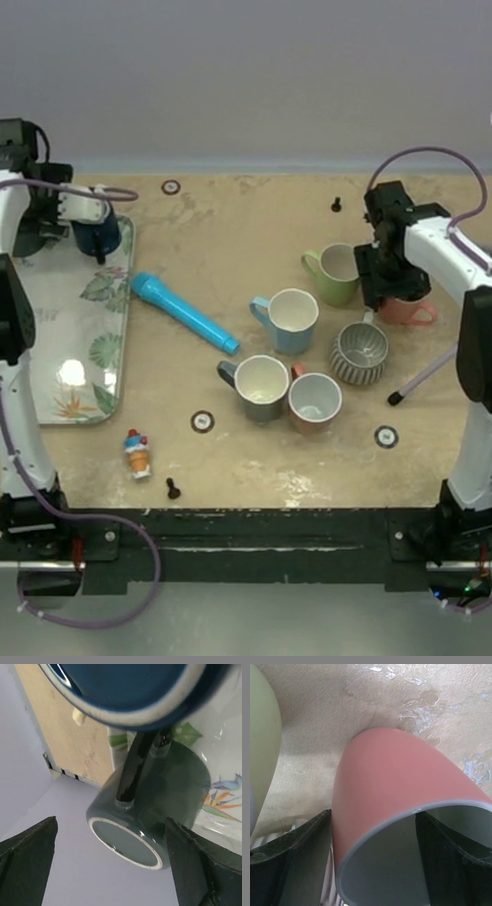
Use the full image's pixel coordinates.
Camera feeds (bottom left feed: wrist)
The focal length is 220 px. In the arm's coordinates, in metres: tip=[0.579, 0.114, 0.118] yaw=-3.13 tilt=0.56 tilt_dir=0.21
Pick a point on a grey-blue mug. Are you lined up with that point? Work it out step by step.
Grey-blue mug: pixel (158, 800)
Spot straight below the gripper: (116, 814)
Offset right in the image ~ 0.020 m
Offset up in the image ~ 0.001 m
Image right, in the arm's axes = (cos(yaw), sin(yaw)) = (cos(-3.13), sin(-3.13)) = (-1.000, -0.012)
Image up, in the arm's axes = (-sin(yaw), cos(yaw)) = (0.012, -1.000)
Move = offset right * image right + offset up * image up = 0.020 * (-1.000, -0.012) + 0.001 * (0.012, -1.000) = (-0.020, -0.001) m
Target = tip + move = (0.579, 0.114) + (-0.020, -0.001) = (0.559, 0.113) m
Length of the move = sqrt((-0.020)**2 + (-0.001)**2) = 0.02002 m
Lined up (within 0.02 m)? 0.02002 >= 0.02, so no
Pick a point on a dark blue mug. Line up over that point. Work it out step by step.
Dark blue mug: pixel (132, 690)
Spot straight below the gripper: (116, 814)
Offset right in the image ~ 0.007 m
Offset up in the image ~ 0.093 m
Image right, in the arm's axes = (cos(yaw), sin(yaw)) = (cos(-3.13), sin(-3.13)) = (-1.000, -0.012)
Image up, in the arm's axes = (-sin(yaw), cos(yaw)) = (0.012, -1.000)
Move = offset right * image right + offset up * image up = 0.007 * (-1.000, -0.012) + 0.093 * (0.012, -1.000) = (-0.006, -0.093) m
Target = tip + move = (0.579, 0.114) + (-0.006, -0.093) = (0.573, 0.021) m
Length of the move = sqrt((-0.006)**2 + (-0.093)**2) = 0.093 m
Lined up already (within 0.02 m)? 0.093 >= 0.02, so no
